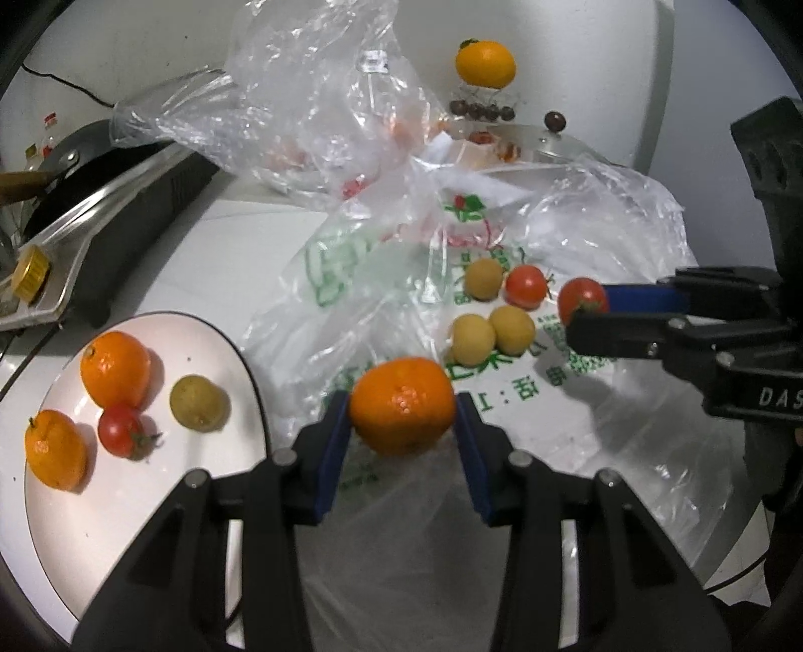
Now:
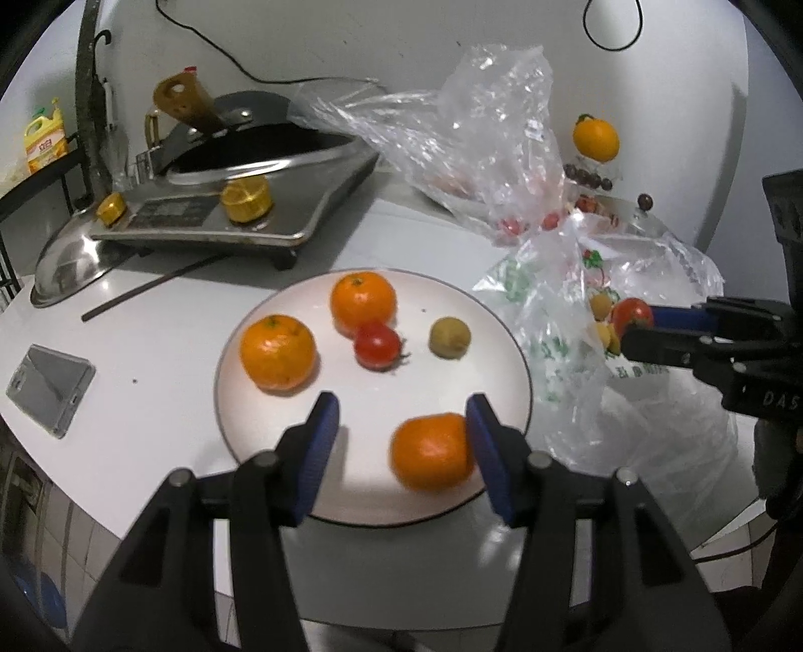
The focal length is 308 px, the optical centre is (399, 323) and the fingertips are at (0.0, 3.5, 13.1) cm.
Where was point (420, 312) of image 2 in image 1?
[186, 362]
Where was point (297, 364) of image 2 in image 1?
[55, 468]
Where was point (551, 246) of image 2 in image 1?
[392, 202]
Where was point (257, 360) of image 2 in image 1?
[34, 467]
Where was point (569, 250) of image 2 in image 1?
[422, 204]
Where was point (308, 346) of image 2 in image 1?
[67, 443]
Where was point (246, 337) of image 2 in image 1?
[26, 443]
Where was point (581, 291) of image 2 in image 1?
[441, 265]
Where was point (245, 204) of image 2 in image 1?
[23, 284]
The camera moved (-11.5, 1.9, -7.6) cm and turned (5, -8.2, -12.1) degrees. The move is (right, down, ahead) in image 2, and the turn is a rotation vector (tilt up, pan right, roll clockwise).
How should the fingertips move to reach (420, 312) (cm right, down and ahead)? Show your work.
In image 1: (186, 362)
Lens distortion: too large to triangulate
Depth by eye: about 22.7 cm
Right of the camera = (x - centre x) * depth / focal length = (420 - 399) * 22.7 / 308 = 1.5 cm
Down from the camera = (y - centre y) * depth / focal length = (312 - 323) * 22.7 / 308 = -0.8 cm
From the fingertips = (right, down, depth) - fingertips = (1.5, -0.8, 22.7) - (0.0, 3.5, 13.1) = (1.5, -4.3, 9.6) cm
Between the fingers? no
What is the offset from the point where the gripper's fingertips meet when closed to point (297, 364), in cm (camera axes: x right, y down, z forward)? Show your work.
In image 1: (55, 468)
Lens distortion: too large to triangulate
Depth by eye: about 15.6 cm
Right of the camera: about -5.4 cm
Down from the camera: about 2.2 cm
From the fingertips = (right, down, depth) - fingertips = (-5.4, 2.2, 15.6) - (0.0, 3.5, 13.1) = (-5.4, -1.3, 2.5) cm
Between the fingers? no
